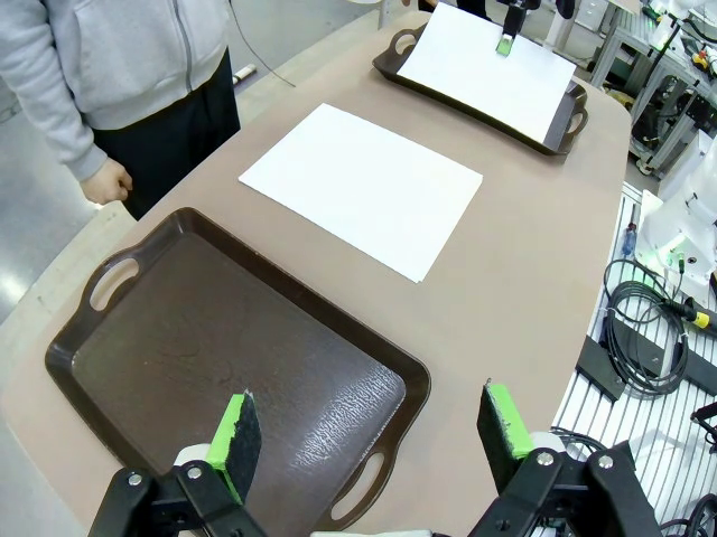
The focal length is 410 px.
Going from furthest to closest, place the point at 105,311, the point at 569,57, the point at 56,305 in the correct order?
the point at 569,57 → the point at 56,305 → the point at 105,311

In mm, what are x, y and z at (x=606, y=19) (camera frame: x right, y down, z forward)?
(2318, -2346, 2679)

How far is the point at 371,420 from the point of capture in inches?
16.09

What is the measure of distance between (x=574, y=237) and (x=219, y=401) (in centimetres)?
53.2

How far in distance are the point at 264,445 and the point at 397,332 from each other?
195mm

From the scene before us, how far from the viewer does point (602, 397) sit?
1.863 ft

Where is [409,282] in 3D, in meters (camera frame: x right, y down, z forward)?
(0.066, 0.011, 0.494)

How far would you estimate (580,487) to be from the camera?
3.23 inches

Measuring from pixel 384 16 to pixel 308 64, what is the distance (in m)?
1.083

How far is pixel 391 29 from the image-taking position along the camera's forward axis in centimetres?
80.0

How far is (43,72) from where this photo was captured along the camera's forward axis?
1.362 ft

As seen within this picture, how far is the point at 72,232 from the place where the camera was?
5.047 feet

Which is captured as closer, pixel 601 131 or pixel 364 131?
pixel 364 131

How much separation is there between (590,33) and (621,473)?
158.77 inches

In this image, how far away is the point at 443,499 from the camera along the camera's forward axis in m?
0.373

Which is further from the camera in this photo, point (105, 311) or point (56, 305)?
point (56, 305)

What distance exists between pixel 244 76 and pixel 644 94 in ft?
7.116

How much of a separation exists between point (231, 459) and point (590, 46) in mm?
3739

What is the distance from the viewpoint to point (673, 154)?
5.787 feet

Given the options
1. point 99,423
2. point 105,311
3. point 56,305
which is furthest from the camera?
point 56,305

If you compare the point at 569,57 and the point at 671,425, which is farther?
the point at 569,57

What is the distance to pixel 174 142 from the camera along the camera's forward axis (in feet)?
2.261

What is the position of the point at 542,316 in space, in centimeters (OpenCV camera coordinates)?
(24.1, 5.5, 48.2)
